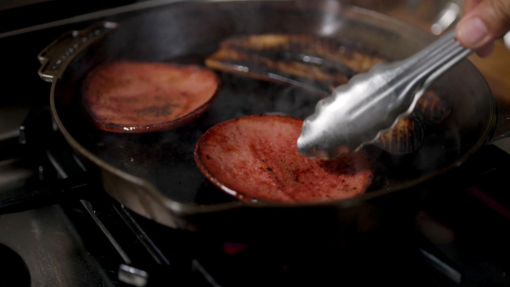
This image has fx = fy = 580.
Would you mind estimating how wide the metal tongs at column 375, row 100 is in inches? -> about 1.4 inches
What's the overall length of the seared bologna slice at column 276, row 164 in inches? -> about 4.4 inches
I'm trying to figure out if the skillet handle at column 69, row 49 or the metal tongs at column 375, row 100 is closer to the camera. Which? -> the metal tongs
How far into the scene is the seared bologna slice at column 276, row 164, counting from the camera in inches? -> about 14.5 inches
